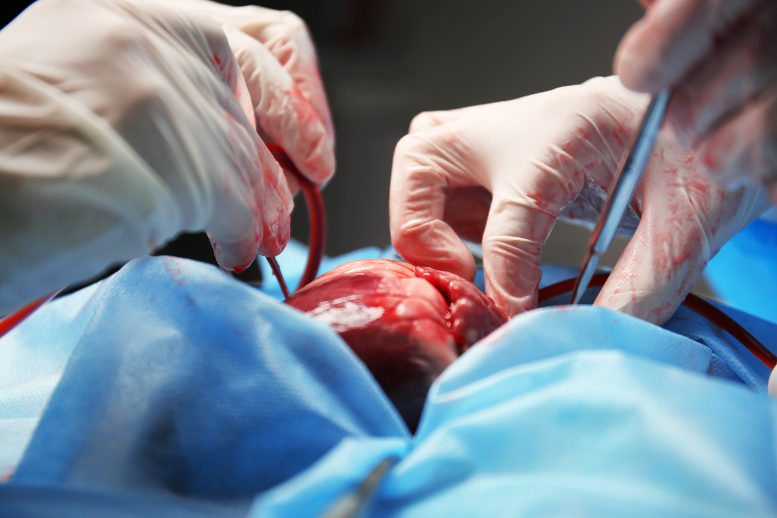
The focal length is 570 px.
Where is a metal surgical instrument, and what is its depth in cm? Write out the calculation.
Position in the image: (622, 190)
Edges: (572, 302), (667, 88)
Span in the image = √((667 − 572)² + (302 − 88)²) = 234 px
Real span ≈ 8.4 cm
Depth = focal length × real span ÷ span in the image = 570 × 8.4 ÷ 234 = 20.5 cm
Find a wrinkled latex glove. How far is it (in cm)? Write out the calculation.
Position in the image: (544, 185)
Edges: (392, 173), (756, 216)
Span in the image = √((756 − 392)² + (216 − 173)²) = 367 px
Real span ≈ 17.5 cm
Depth = focal length × real span ÷ span in the image = 570 × 17.5 ÷ 367 = 27.2 cm
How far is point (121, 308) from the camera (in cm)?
18.5
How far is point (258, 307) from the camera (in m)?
0.178
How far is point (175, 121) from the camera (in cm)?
19.2
